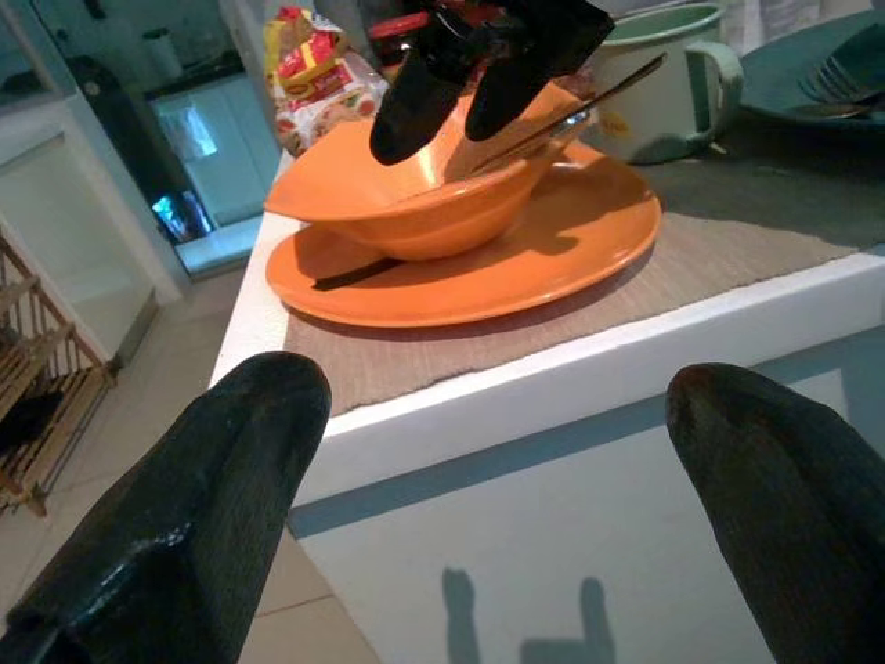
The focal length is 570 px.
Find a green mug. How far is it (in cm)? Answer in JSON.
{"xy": [668, 116], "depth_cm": 35.6}
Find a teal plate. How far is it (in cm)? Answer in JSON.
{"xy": [776, 65], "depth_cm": 39.7}
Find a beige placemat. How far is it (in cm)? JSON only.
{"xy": [779, 206], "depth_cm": 29.1}
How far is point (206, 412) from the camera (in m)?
0.074
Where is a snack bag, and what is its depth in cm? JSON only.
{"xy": [324, 86], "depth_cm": 50.0}
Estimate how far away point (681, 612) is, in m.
0.393
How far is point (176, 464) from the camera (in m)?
0.066
